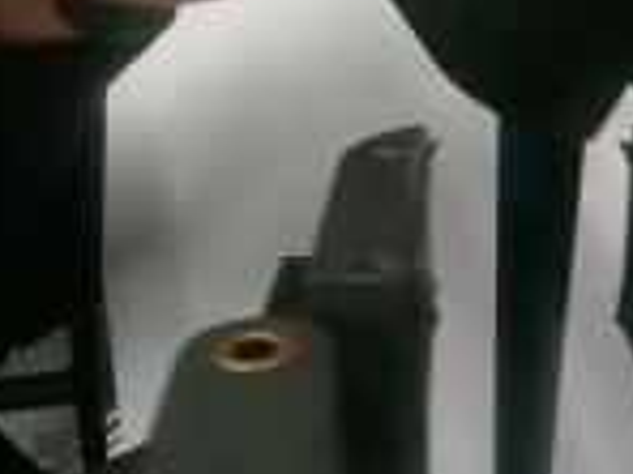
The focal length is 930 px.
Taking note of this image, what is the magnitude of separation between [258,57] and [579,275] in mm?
193

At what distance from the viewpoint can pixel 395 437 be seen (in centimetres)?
8.1

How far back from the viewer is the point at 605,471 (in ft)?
0.553

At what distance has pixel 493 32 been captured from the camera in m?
0.070

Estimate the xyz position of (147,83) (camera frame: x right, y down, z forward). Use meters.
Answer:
(-0.069, -0.065, 0.408)

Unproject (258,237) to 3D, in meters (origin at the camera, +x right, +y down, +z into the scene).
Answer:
(-0.016, 0.000, 0.290)

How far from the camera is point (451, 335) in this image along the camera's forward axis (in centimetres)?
21.4

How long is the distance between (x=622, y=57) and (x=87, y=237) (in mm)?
319

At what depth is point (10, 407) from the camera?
1445mm

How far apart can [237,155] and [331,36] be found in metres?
0.054

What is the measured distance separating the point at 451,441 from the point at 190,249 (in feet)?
0.453

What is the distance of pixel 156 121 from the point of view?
1.246 ft

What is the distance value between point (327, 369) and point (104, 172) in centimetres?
32.2

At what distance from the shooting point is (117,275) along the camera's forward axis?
13.01 inches

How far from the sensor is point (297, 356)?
7.5cm

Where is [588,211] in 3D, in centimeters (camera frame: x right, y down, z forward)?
(6.3, -0.6, 20.8)

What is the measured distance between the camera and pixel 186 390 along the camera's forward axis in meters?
0.073
